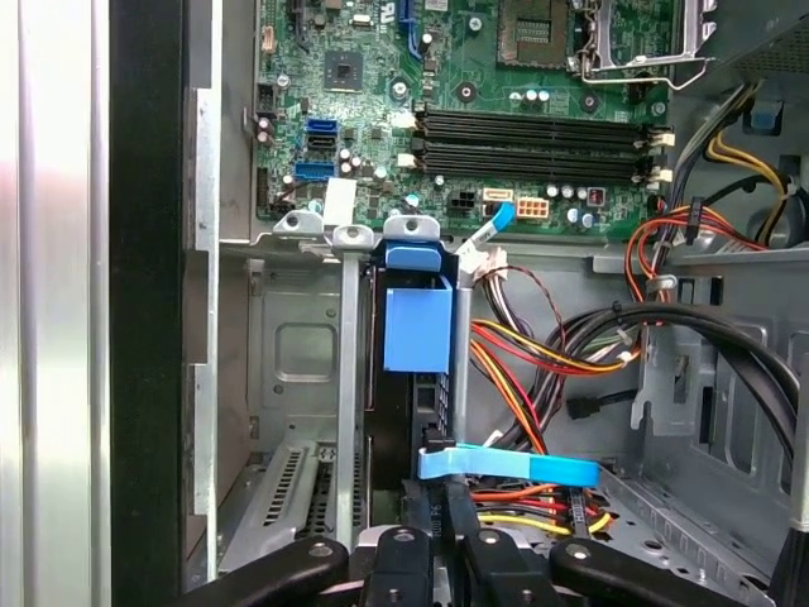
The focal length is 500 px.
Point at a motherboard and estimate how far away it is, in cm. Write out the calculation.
Location: (450, 106)
Edge pixels: (257, 111), (665, 122)
Span in pixels = √((665 − 257)² + (122 − 111)²) = 408 px
Actual span ≈ 24.1 cm
Depth = focal length × actual span / span in pixels = 500 × 24.1 / 408 = 29.5 cm
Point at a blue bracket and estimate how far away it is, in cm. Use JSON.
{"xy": [464, 458], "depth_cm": 15.2}
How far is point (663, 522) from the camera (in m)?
0.243
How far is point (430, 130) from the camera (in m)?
0.284
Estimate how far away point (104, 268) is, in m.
0.299
